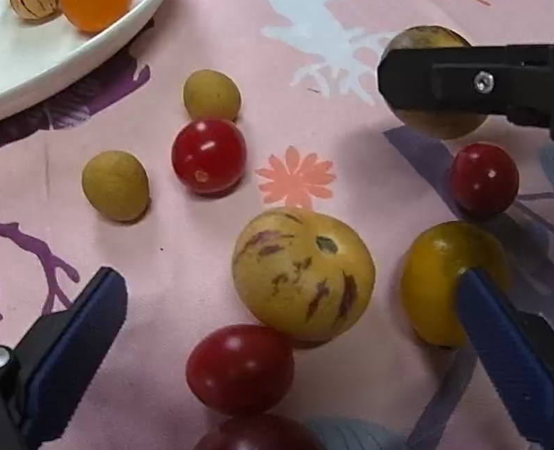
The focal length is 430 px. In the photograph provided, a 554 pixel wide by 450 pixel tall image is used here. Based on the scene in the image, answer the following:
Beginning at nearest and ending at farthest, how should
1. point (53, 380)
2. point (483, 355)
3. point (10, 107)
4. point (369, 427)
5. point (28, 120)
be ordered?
point (53, 380) < point (483, 355) < point (369, 427) < point (10, 107) < point (28, 120)

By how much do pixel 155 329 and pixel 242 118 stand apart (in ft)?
0.346

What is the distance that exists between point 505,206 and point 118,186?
0.505ft

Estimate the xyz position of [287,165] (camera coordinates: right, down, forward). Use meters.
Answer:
(0.005, -0.026, 0.182)

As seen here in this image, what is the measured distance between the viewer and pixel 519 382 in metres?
0.077

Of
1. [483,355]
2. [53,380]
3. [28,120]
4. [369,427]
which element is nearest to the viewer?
[53,380]

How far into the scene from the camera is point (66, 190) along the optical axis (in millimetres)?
170

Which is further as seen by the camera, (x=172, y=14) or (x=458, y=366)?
(x=172, y=14)

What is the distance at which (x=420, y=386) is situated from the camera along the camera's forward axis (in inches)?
5.29

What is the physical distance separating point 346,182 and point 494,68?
95 millimetres

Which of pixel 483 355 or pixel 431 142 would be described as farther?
pixel 431 142

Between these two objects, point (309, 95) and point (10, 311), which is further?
point (309, 95)

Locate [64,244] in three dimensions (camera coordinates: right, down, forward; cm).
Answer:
(-8.5, 1.0, 15.7)

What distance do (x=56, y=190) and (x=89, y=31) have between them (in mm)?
107

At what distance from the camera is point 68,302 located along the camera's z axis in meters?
0.144

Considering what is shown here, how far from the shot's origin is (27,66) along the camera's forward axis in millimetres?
206

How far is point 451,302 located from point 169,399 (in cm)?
9.5

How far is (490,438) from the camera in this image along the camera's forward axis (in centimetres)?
12.2

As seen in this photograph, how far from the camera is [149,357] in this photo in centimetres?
13.8

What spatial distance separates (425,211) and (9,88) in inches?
7.45

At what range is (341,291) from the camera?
11.7 cm

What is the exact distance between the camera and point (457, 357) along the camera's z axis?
0.456 feet

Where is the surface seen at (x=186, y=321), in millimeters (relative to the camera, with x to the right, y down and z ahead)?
(-31, 35, 145)
